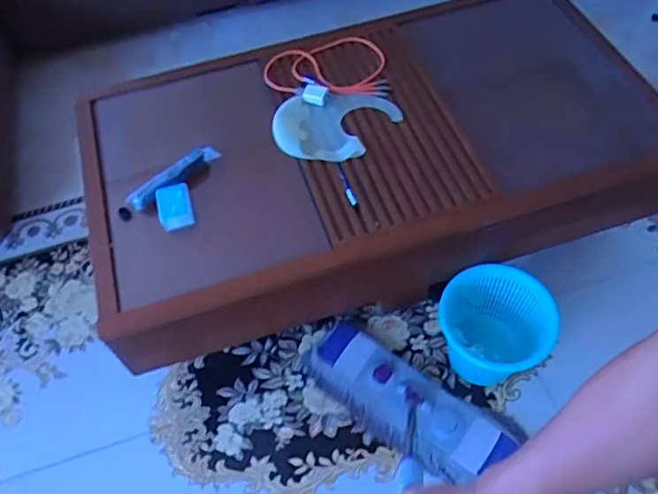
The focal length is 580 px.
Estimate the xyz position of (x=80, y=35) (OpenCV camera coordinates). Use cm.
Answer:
(-84.5, -71.8, 196.0)

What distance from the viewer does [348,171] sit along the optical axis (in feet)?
4.076

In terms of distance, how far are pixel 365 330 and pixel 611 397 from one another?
1.051 m

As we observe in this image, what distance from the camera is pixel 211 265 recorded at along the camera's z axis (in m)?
1.284

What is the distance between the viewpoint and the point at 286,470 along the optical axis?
1282mm

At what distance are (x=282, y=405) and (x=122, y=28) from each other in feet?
4.634

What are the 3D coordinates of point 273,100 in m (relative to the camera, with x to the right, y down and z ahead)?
(-0.139, -0.368, 1.447)

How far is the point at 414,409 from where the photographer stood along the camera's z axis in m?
1.278

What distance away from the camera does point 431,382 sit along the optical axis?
1.347 metres

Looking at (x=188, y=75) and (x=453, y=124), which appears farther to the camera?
(x=188, y=75)

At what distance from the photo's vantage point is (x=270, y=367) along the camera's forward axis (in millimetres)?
1415

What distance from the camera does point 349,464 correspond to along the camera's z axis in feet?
4.197

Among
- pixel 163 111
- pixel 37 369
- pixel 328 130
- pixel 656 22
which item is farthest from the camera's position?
pixel 656 22

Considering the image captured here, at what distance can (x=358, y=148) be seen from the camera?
1.265 meters

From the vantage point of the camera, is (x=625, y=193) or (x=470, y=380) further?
(x=470, y=380)

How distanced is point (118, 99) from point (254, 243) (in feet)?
2.156

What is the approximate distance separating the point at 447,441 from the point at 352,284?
0.401 metres

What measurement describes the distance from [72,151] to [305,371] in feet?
3.386

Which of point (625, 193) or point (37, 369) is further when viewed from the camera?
point (37, 369)

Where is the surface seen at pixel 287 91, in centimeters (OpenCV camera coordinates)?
(-10.1, -38.0, 140.8)

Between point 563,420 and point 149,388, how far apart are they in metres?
1.170

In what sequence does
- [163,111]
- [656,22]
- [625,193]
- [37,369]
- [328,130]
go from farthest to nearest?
[656,22] → [163,111] → [37,369] → [328,130] → [625,193]

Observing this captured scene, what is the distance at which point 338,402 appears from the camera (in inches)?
53.19
